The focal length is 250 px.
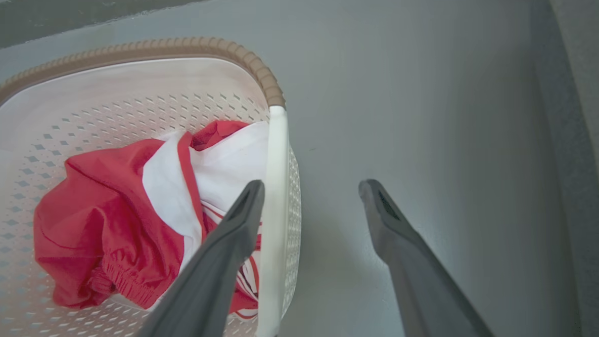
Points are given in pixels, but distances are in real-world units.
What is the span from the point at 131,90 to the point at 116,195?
0.096m

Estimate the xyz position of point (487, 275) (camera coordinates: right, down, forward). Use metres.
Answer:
(0.176, 0.100, 0.222)

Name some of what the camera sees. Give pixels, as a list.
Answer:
- darker carpet strip (587,138)

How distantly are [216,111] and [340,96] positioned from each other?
144 mm

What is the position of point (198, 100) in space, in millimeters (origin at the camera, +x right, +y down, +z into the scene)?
(-87, -59, 214)

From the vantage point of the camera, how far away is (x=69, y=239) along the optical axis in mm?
205

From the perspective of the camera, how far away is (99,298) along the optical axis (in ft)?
0.830

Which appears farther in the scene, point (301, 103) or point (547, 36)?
point (301, 103)

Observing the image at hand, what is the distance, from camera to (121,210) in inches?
8.64

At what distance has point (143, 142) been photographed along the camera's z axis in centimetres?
23.4

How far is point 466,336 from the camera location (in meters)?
0.053

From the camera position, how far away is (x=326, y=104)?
0.288 metres

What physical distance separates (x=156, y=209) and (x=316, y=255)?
0.156 m

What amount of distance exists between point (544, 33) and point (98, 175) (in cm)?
39.3

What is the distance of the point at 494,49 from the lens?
0.253 meters

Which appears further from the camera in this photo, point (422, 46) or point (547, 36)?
point (422, 46)

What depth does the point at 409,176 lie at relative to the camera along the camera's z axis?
0.856 ft
